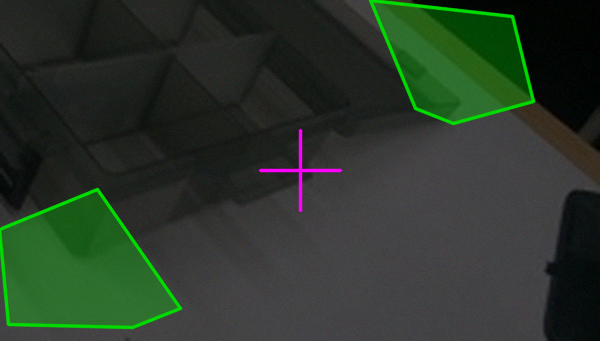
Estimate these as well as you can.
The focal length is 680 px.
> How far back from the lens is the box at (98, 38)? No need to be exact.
~28 centimetres
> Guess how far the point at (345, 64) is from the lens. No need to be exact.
~40 centimetres
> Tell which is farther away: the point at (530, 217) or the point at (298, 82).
the point at (530, 217)
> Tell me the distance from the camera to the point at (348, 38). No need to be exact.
~43 centimetres
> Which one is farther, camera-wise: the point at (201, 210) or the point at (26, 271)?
the point at (201, 210)
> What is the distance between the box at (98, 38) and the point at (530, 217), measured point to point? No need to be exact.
~24 centimetres
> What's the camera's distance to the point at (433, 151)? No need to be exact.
~38 centimetres
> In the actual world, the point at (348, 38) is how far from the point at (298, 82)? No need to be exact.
~14 centimetres
